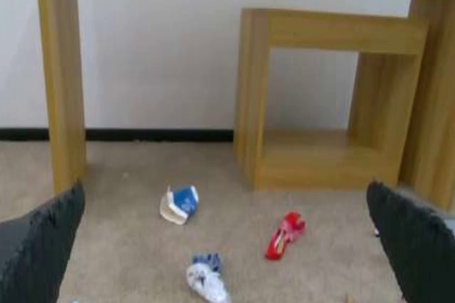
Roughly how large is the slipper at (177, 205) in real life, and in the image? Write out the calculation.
Actual span ≈ 11.4 cm
Edge pixels: (160, 205), (197, 205)
Span in the image = 197 - 160 = 37 px
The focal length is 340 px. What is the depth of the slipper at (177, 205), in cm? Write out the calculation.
Depth = focal length · actual span / span in the image = 340 · 11.4 / 37 = 104.8 cm
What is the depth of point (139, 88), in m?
1.578
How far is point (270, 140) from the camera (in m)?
1.429
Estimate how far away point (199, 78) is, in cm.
159.8
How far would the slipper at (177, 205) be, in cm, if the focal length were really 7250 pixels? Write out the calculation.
Depth = focal length · actual span / span in the image = 7250 · 11.4 / 37 = 2233.8 cm
